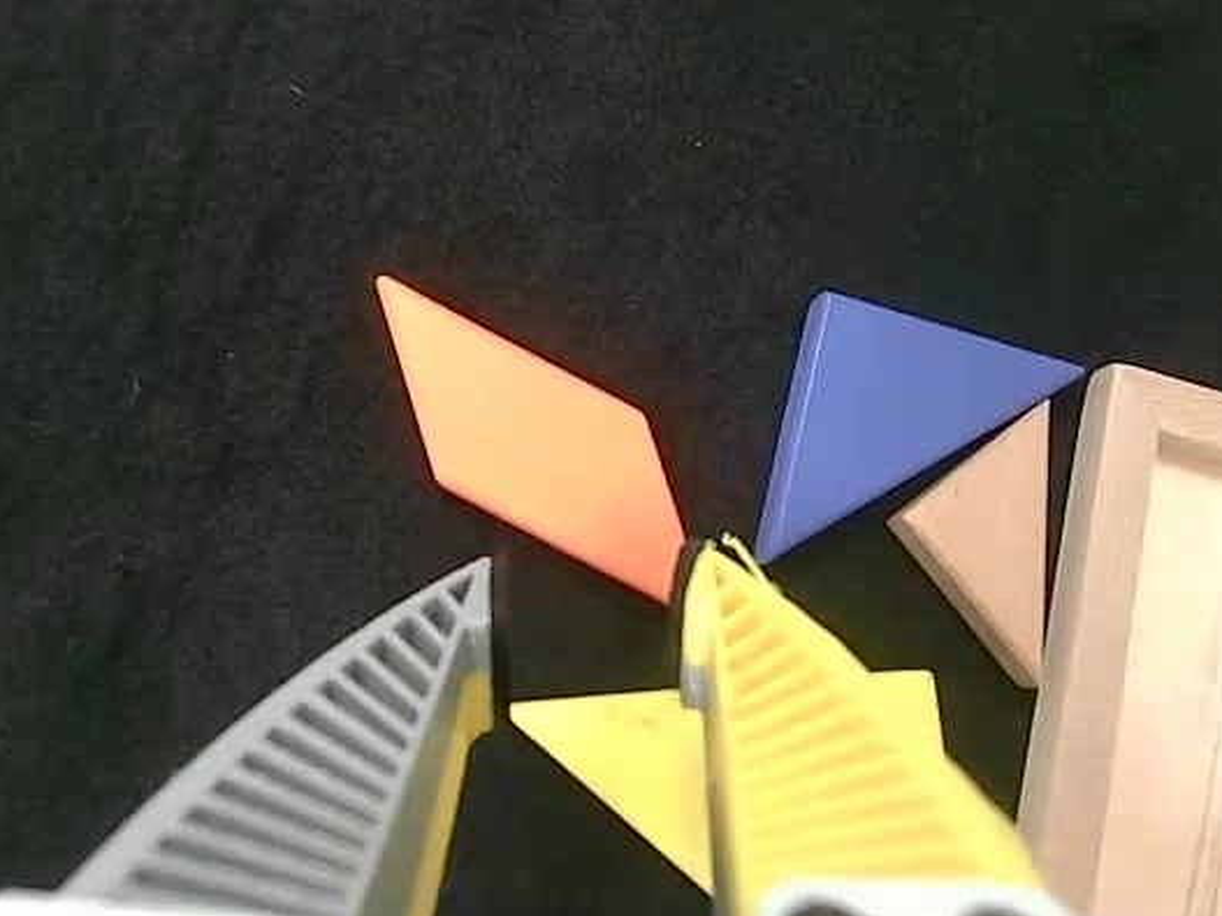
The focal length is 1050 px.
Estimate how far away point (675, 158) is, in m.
0.187
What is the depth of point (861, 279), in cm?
18.6
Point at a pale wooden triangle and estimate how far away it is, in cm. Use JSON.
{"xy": [975, 529], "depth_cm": 17.3}
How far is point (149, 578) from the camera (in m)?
0.164
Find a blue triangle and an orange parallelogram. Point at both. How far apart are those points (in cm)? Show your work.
Blue triangle: at (893, 390), depth: about 17.5 cm
Orange parallelogram: at (527, 441), depth: about 17.2 cm
Offset across the image: about 6.1 cm
Depth offset = 17.5 - 17.2 = 0.3 cm
Total distance = sqrt(offset across the image^2 + depth offset^2) = sqrt(6.1^2 + 0.3^2) = 6.1 cm
